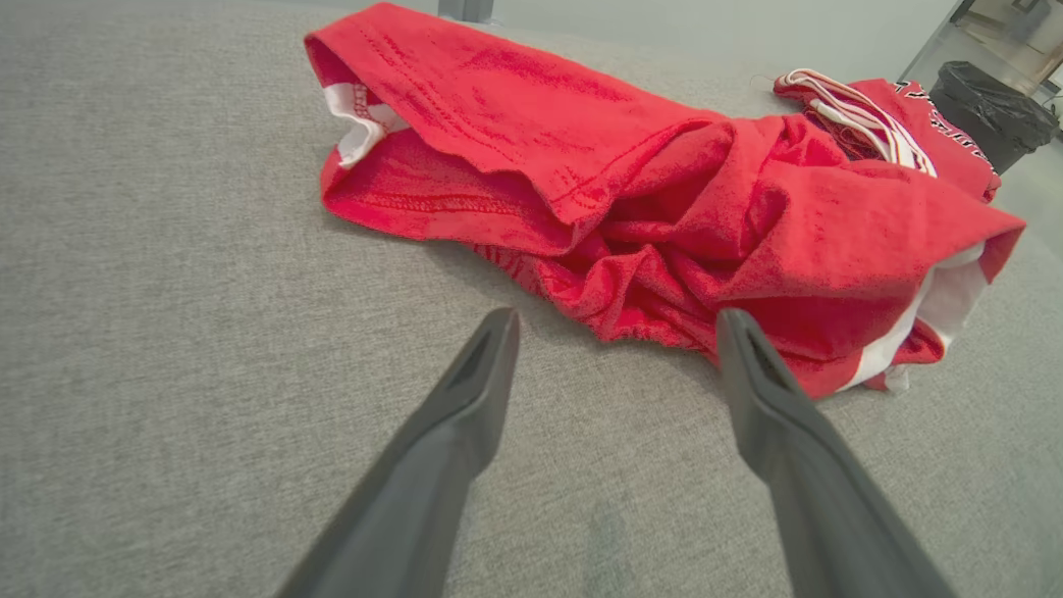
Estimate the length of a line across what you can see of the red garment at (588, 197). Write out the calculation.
Real size ≈ 25.9 cm
Opposite edges: (331, 157), (1003, 263)
Size in pixels = √((1003 − 331)² + (263 − 157)²) = 680 px
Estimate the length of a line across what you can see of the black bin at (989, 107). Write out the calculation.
Real size ≈ 25.9 cm
Opposite edges: (947, 63), (1032, 151)
Size in pixels = √((1032 − 947)² + (151 − 63)²) = 122 px
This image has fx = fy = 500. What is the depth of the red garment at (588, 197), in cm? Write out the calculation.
Depth = focal length × real size / size in pixels = 500 × 25.9 / 680 = 19.0 cm
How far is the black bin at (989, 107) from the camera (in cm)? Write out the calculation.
Depth = focal length × real size / size in pixels = 500 × 25.9 / 122 = 106.1 cm
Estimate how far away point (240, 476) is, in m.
0.13
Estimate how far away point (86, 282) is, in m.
0.15
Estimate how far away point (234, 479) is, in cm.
13.0
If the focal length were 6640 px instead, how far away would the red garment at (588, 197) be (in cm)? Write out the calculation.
Depth = focal length × real size / size in pixels = 6640 × 25.9 / 680 = 252.9 cm
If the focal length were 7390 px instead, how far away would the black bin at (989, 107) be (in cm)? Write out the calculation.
Depth = focal length × real size / size in pixels = 7390 × 25.9 / 122 = 1568.9 cm
